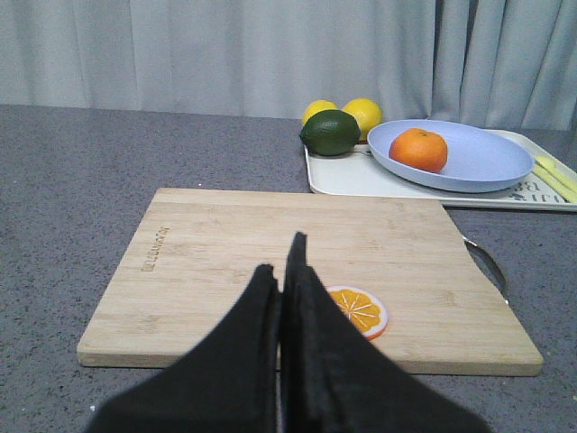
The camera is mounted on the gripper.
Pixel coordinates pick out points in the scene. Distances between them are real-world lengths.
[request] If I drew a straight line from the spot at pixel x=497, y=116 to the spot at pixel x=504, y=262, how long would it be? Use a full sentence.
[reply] distance from the spot at pixel x=497, y=116 to the spot at pixel x=504, y=262 is roughly 46.6 cm
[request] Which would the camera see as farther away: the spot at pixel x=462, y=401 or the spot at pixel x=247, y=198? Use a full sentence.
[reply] Of the spot at pixel x=462, y=401 and the spot at pixel x=247, y=198, the one with the larger depth is the spot at pixel x=247, y=198.
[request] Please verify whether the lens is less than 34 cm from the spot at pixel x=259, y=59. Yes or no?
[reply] no
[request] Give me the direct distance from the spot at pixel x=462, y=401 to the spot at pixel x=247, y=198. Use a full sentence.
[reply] The direct distance between the spot at pixel x=462, y=401 and the spot at pixel x=247, y=198 works out to 29.1 cm.
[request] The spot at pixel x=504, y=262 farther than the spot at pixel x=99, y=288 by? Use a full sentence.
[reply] The spot at pixel x=504, y=262 is more remote from the camera than the spot at pixel x=99, y=288 by 6.7 cm.
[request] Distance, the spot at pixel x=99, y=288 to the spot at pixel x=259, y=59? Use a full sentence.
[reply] A string stretched from the spot at pixel x=99, y=288 to the spot at pixel x=259, y=59 would measure 50.5 cm.
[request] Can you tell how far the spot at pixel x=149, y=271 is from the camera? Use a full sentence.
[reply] Measured from the camera, the spot at pixel x=149, y=271 is 37.8 cm away.
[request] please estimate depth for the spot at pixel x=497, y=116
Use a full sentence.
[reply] From the lens, the spot at pixel x=497, y=116 is about 82.5 cm away.
